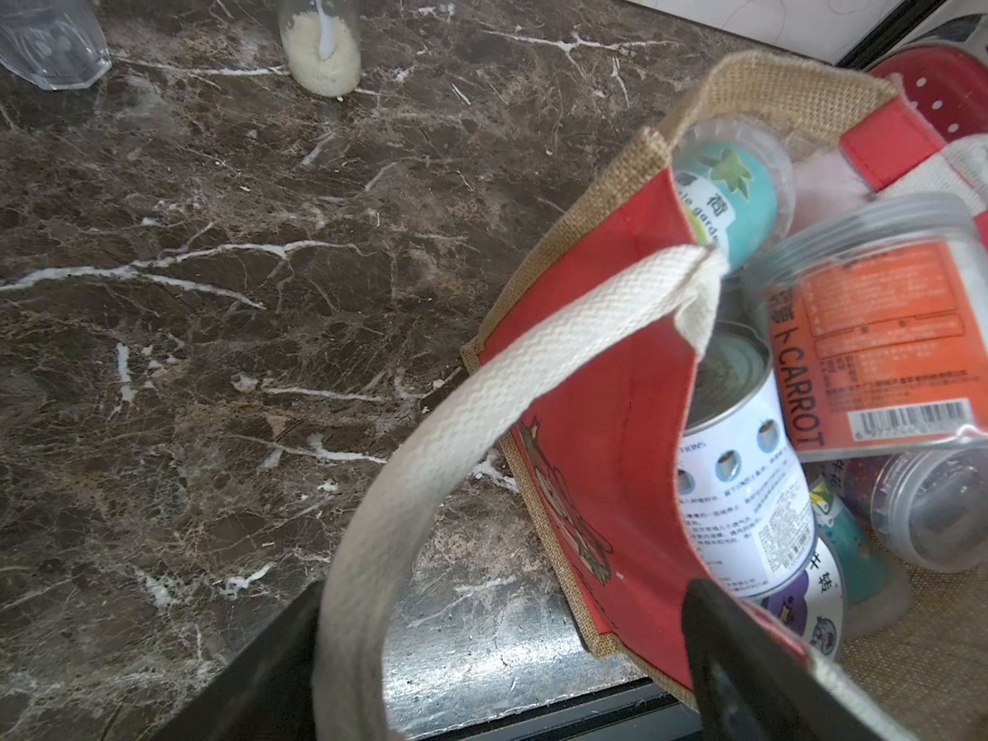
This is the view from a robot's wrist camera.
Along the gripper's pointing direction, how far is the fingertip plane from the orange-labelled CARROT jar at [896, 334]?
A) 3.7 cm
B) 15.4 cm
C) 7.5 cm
C

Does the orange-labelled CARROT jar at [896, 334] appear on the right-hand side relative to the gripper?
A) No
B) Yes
B

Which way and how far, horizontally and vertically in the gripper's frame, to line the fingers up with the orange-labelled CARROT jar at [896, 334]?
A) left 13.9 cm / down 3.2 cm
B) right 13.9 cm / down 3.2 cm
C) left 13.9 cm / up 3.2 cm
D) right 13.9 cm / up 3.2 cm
D

